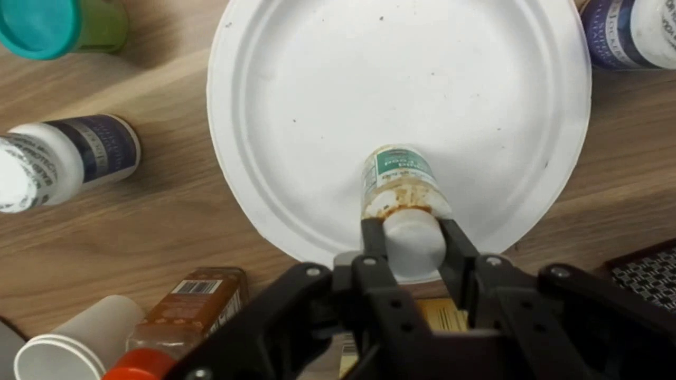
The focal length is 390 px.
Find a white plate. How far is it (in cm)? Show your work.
Location: (454, 77)
Edge pixels: (212, 133), (584, 133)
Size in pixels = 584 - 212 = 372 px
Real size ≈ 21.7 cm
Depth = focal length · real size / size in pixels = 390 · 21.7 / 372 = 22.8 cm
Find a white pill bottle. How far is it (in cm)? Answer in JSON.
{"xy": [630, 25], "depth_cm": 16.8}
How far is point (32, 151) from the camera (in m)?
0.194
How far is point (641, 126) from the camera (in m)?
0.229
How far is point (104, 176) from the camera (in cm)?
23.7
